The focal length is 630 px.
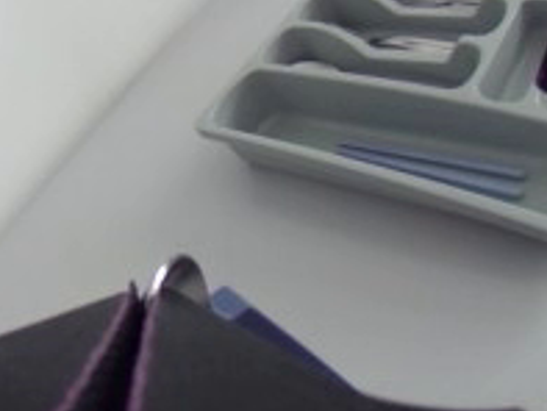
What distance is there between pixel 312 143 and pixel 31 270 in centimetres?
33.3

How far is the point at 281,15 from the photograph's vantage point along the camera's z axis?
76.5 centimetres

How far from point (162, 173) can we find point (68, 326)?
584mm

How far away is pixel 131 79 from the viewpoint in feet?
2.809

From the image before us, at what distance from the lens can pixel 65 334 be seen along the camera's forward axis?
0.261 ft

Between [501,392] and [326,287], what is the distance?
16.0 cm

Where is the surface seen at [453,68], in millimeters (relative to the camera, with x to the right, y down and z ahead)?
(157, -113, 516)

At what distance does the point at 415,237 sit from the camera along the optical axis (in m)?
0.453

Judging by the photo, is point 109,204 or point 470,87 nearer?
point 470,87

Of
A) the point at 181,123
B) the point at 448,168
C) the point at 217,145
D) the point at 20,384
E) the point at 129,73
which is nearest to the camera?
the point at 20,384

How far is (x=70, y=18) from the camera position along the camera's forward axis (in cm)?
76.5

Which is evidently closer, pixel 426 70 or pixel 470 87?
pixel 470 87

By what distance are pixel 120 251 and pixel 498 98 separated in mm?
374

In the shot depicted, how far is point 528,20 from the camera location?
1.627ft

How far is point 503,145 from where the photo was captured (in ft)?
1.481

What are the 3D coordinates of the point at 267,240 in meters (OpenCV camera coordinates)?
(-0.004, 0.029, 0.522)

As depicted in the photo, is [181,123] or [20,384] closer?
[20,384]

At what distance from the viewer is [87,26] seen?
30.98 inches

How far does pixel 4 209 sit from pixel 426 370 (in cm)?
58.0

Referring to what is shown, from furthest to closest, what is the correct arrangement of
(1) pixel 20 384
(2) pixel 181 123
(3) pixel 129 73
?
(3) pixel 129 73 > (2) pixel 181 123 > (1) pixel 20 384

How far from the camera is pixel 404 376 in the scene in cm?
38.6

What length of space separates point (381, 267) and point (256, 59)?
0.835 ft

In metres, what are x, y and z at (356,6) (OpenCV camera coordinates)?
(0.090, -0.202, 0.626)
